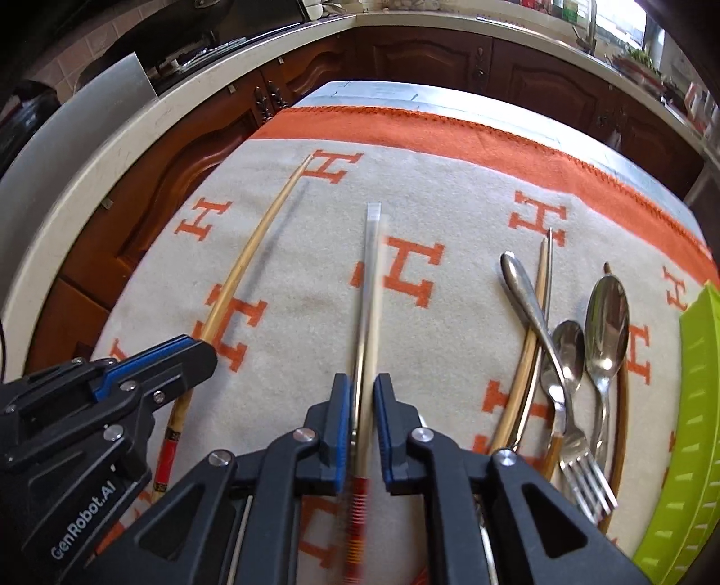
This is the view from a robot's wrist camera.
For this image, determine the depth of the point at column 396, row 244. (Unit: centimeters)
16.2
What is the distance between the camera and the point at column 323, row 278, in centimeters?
15.8
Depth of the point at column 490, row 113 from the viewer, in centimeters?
24.1
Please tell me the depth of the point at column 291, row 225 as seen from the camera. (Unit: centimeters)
17.9
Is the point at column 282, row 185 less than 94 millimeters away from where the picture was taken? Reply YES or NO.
NO.
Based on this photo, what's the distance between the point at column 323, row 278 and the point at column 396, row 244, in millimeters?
48
